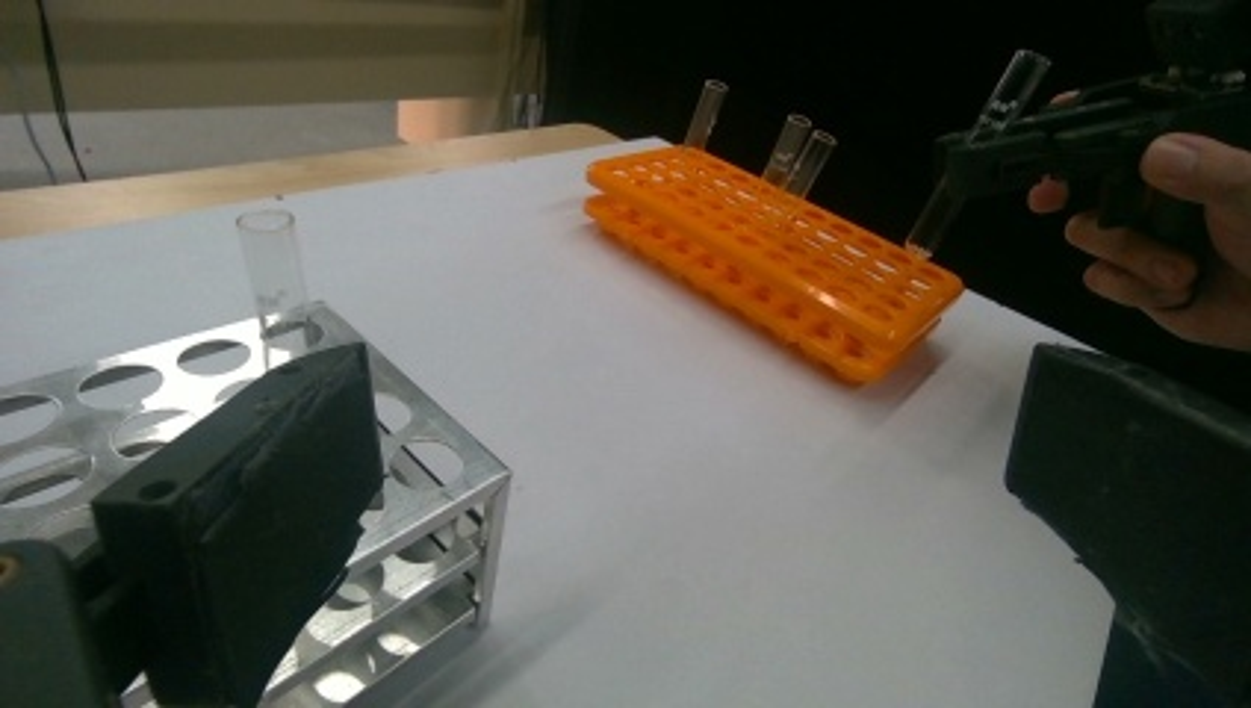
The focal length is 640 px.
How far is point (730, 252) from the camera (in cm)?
39.1
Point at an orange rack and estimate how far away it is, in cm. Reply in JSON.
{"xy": [839, 293], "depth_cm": 37.3}
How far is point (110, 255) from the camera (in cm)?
33.4
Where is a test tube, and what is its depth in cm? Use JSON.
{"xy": [1028, 66], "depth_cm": 28.3}
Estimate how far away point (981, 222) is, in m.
0.972
